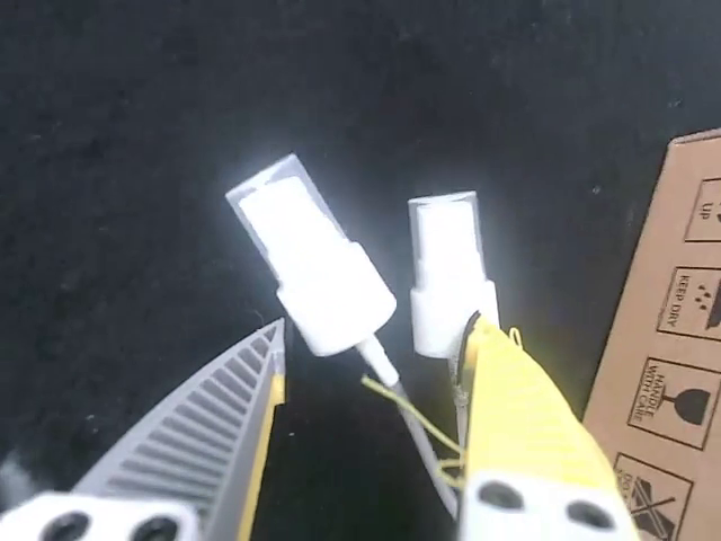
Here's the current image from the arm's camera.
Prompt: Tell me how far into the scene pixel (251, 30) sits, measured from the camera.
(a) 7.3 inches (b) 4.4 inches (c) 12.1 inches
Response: (b)

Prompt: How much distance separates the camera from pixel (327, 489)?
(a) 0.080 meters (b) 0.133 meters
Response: (b)

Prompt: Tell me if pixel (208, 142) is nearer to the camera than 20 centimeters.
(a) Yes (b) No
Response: (a)

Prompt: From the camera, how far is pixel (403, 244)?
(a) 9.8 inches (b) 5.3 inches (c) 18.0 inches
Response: (b)

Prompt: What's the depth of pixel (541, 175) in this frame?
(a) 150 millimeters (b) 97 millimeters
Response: (a)

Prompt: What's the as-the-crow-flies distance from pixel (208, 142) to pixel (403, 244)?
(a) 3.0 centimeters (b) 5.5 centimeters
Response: (b)

